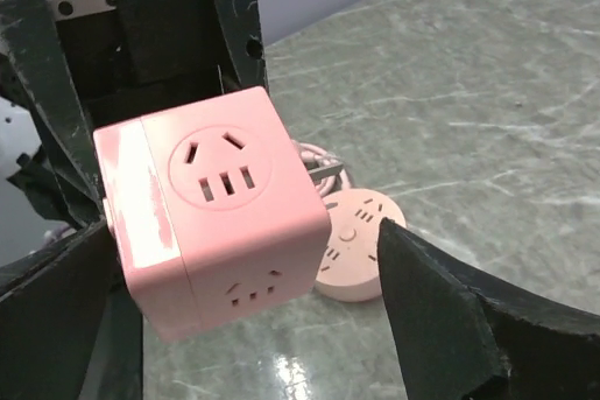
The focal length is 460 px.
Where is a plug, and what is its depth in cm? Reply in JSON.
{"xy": [217, 211], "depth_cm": 12.8}
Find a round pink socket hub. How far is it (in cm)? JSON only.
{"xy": [348, 271], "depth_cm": 37.6}
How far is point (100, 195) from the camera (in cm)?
17.0
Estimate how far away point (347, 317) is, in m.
0.38
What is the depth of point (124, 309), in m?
0.48
